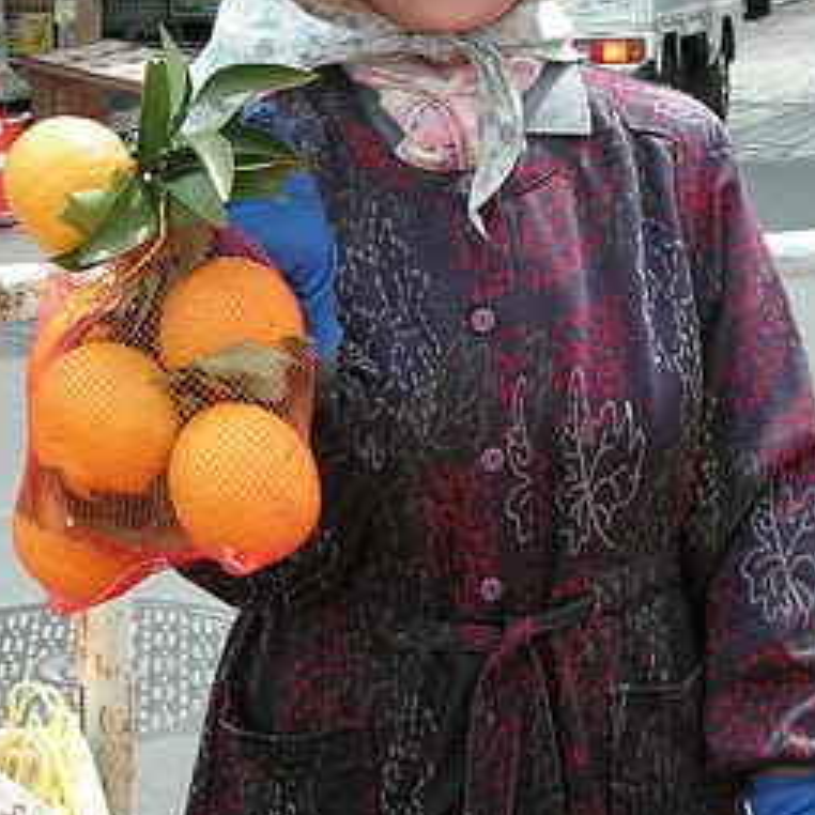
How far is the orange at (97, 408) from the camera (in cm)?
171.6
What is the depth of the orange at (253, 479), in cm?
168.2
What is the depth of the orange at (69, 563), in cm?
179.4
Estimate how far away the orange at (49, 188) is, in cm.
178.0
